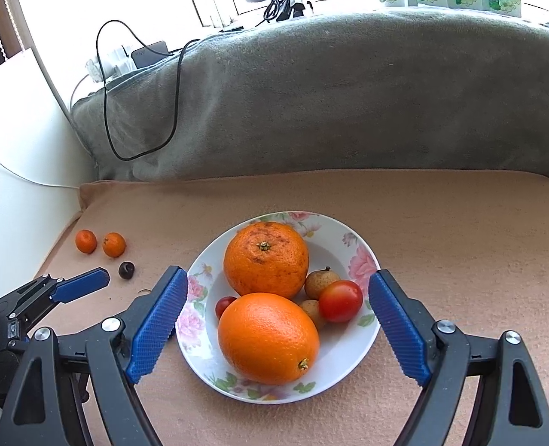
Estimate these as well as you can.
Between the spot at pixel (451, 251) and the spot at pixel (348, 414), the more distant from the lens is the spot at pixel (451, 251).
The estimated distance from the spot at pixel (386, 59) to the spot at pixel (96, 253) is 48 centimetres.
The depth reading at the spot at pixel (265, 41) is 21 centimetres.
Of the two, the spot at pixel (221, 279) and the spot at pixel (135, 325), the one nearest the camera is the spot at pixel (135, 325).
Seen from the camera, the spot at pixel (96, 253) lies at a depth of 37 centimetres.
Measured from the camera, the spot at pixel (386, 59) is 19 centimetres away.
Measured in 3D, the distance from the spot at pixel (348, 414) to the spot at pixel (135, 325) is 16 centimetres.
